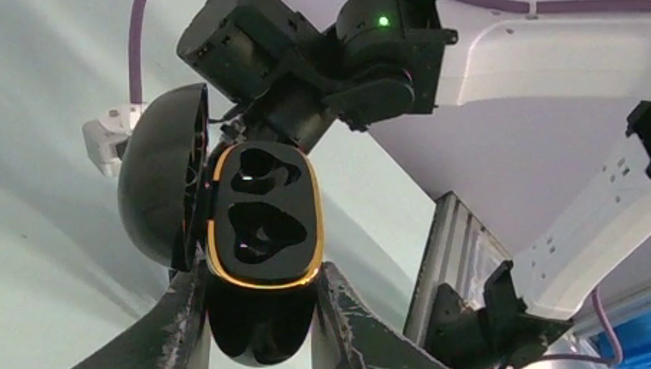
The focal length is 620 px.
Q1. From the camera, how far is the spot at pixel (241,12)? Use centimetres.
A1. ~38.3 cm

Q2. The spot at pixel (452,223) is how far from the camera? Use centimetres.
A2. ~90.9 cm

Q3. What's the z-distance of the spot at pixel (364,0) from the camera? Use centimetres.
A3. ~41.3 cm

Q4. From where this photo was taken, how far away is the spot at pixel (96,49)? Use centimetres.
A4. ~58.7 cm

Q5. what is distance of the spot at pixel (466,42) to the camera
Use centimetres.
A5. ~39.4 cm

